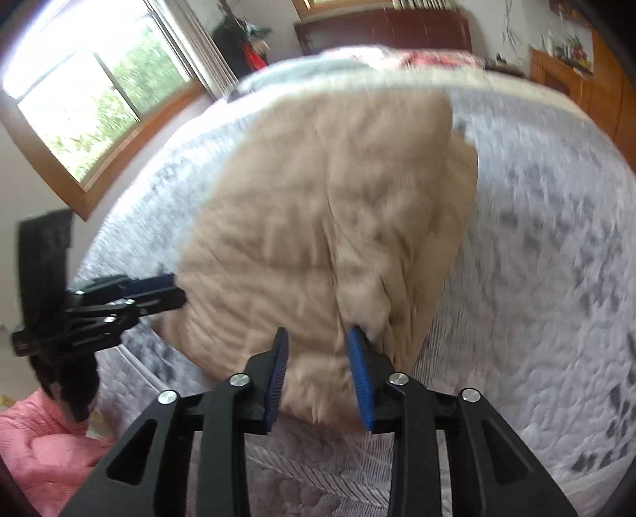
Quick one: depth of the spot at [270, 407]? Looks like 6.9 cm.
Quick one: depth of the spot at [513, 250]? Looks like 17.1 cm.
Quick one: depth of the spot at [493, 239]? Looks like 18.4 cm.
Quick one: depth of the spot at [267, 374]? Looks like 8.3 cm.
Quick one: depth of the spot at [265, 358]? Looks like 9.1 cm.
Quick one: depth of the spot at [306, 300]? Looks like 14.7 cm.
